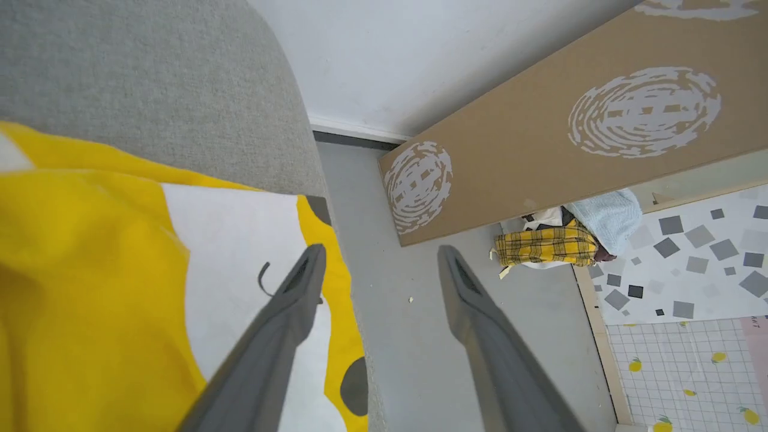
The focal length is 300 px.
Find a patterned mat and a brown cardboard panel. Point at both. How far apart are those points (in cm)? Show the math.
Patterned mat: pixel (690, 360), depth ≈ 126.7 cm
Brown cardboard panel: pixel (570, 120), depth ≈ 44.6 cm
Difference in the image plane ≈ 137.7 cm
Depth difference = 126.7 - 44.6 = 82.1 cm
Distance = √(difference in the image plane² + depth difference²) = √(137.7² + 82.1²) = 160.3 cm
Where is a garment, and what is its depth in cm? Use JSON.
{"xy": [90, 270], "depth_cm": 9.7}
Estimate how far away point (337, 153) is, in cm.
71.7
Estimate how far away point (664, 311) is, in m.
1.41
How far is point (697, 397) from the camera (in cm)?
121.8
